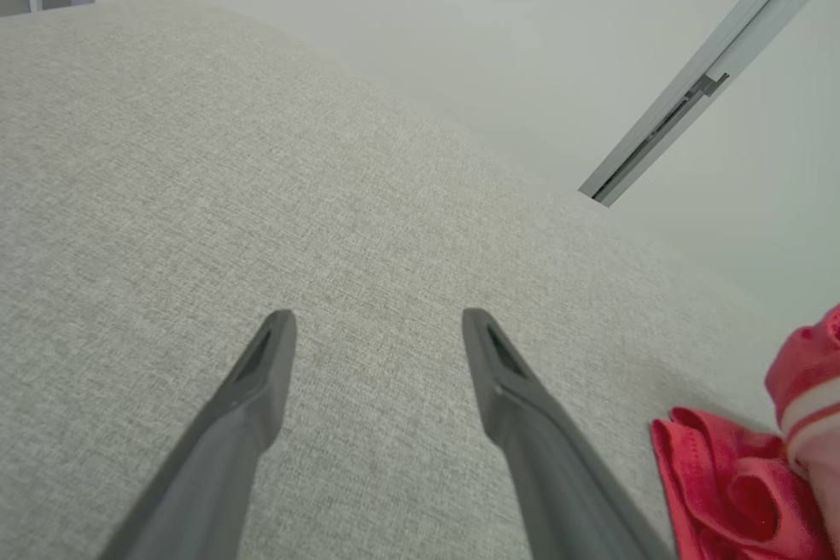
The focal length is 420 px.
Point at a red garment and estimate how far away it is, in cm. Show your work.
Location: (743, 506)
Edge pixels: (670, 512), (805, 481)
Span in pixels = sqrt((805 - 670)^2 + (512 - 481)^2) = 139 px
True span: about 5.5 cm
Depth = focal length * true span / span in pixels = 420 * 5.5 / 139 = 16.6 cm
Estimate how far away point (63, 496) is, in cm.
10.7
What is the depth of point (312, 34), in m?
0.69
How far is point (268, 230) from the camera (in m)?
0.19
